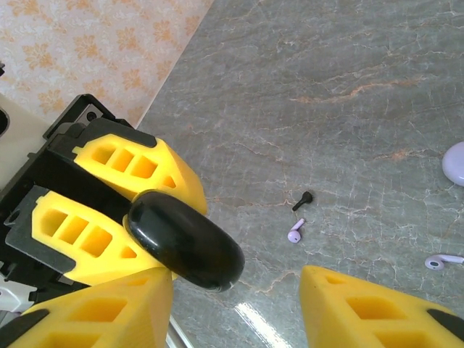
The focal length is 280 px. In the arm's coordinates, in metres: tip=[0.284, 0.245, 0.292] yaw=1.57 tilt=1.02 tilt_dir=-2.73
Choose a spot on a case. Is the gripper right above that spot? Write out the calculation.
Case: at (185, 239)
Going straight down, the gripper lands at: (238, 278)
Gap right in the picture ≈ -0.011 m
Gap up in the picture ≈ 0.012 m
Picture right, in the arm's axes = (cos(yaw), sin(yaw)) = (cos(1.57), sin(1.57)) = (0.001, 1.000)
Picture up, in the arm's axes = (-sin(yaw), cos(yaw)) = (-1.000, 0.001)
Move = gap right × picture right + gap up × picture up = -0.011 × (0.001, 1.000) + 0.012 × (-1.000, 0.001) = (-0.012, -0.011) m
New position = tip + move = (0.284, 0.245) + (-0.012, -0.011) = (0.272, 0.234) m
Length of the move = √((-0.012)² + (-0.011)²) = 0.016 m
Lined up (within 0.02 m)? 0.016 < 0.02, so yes
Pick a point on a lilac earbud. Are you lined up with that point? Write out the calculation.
Lilac earbud: at (296, 232)
Going straight down, the gripper lands at: (238, 278)
Gap right in the picture ≈ -0.081 m, ignoring height (the point only appears right of the landing spot because of the viewpoint)
Gap up in the picture ≈ 0.079 m
Picture right, in the arm's axes = (cos(yaw), sin(yaw)) = (cos(1.57), sin(1.57)) = (0.001, 1.000)
Picture up, in the arm's axes = (-sin(yaw), cos(yaw)) = (-1.000, 0.001)
Move = gap right × picture right + gap up × picture up = -0.081 × (0.001, 1.000) + 0.079 × (-1.000, 0.001) = (-0.079, -0.081) m
New position = tip + move = (0.284, 0.245) + (-0.079, -0.081) = (0.205, 0.164) m
Length of the move = √((-0.079)² + (-0.081)²) = 0.113 m
Lined up (within 0.02 m)? 0.113 ≥ 0.02, so no
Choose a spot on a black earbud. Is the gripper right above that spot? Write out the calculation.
Black earbud: at (303, 200)
Going straight down, the gripper lands at: (238, 278)
Gap right in the picture ≈ -0.065 m, ignoring height (the point only appears right of the landing spot because of the viewpoint)
Gap up in the picture ≈ 0.118 m
Picture right, in the arm's axes = (cos(yaw), sin(yaw)) = (cos(1.57), sin(1.57)) = (0.001, 1.000)
Picture up, in the arm's axes = (-sin(yaw), cos(yaw)) = (-1.000, 0.001)
Move = gap right × picture right + gap up × picture up = -0.065 × (0.001, 1.000) + 0.118 × (-1.000, 0.001) = (-0.118, -0.065) m
New position = tip + move = (0.284, 0.245) + (-0.118, -0.065) = (0.166, 0.180) m
Length of the move = √((-0.118)² + (-0.065)²) = 0.135 m
Lined up (within 0.02 m)? 0.135 ≥ 0.02, so no
